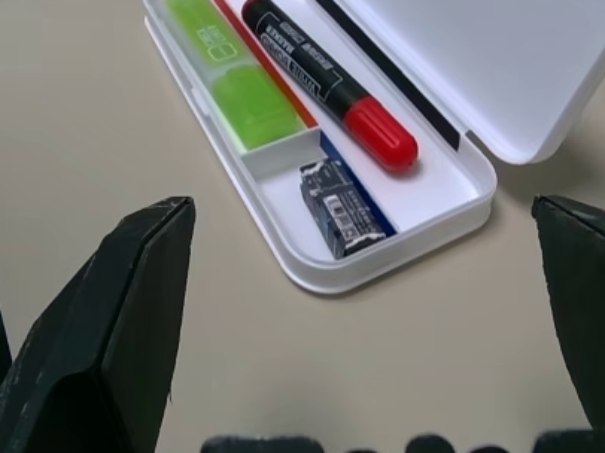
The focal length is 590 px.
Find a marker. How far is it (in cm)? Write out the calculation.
Pixel: (330, 84)
Edge pixels: (315, 97), (343, 69)
Size in pixels = sqrt((343 - 315)**2 + (97 - 69)**2) = 40 px
Real size ~ 1.7 cm
Depth = focal length * real size / size in pixels = 590 * 1.7 / 40 = 25.1 cm
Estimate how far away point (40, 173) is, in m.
0.230
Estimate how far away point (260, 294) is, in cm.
19.8
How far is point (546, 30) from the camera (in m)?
0.200
